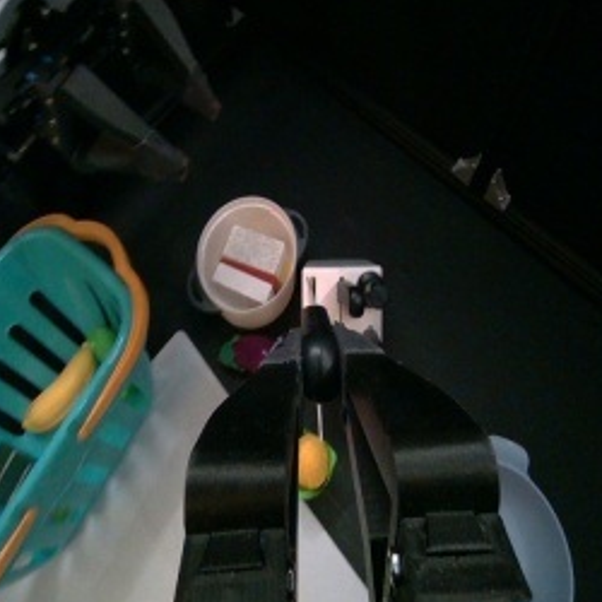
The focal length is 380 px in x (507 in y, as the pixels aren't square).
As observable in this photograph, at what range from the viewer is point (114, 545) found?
37.7 centimetres

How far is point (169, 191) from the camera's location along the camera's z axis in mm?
545

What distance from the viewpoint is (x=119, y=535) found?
1.248 ft

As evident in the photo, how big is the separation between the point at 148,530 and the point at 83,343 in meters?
0.17

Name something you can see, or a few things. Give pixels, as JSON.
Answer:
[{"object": "black handle", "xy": [316, 357]}, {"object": "cup", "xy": [251, 246]}]

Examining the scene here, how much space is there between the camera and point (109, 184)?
0.56 meters

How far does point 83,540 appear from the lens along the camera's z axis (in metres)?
0.38

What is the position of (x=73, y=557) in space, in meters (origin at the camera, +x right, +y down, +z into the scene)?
(-0.228, 0.193, 0.375)

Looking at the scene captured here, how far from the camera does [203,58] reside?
60.7 cm

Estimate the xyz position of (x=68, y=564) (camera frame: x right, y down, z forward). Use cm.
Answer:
(-23.2, 19.7, 37.3)

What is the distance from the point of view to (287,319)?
46.2 centimetres

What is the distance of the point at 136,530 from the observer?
1.250 ft
